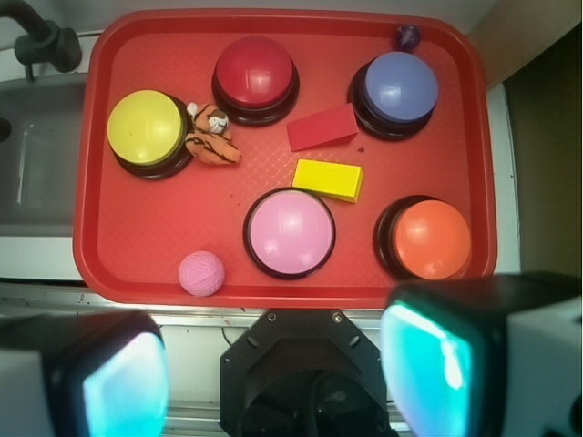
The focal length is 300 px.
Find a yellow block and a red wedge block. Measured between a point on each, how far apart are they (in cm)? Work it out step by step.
Yellow block: pixel (328, 179), depth ~ 28.5 cm
Red wedge block: pixel (321, 127), depth ~ 28.9 cm
Offset across the image ~ 5.2 cm
Depth offset = 28.9 - 28.5 = 0.4 cm
Distance = sqrt(offset across the image**2 + depth offset**2) = sqrt(5.2**2 + 0.4**2) = 5.2 cm
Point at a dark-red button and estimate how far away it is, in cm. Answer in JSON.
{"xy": [256, 73], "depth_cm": 27.4}
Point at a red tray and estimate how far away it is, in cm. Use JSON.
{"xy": [146, 246], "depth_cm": 29.6}
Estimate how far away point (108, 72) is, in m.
0.310
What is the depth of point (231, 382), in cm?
25.8
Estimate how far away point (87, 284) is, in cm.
28.2
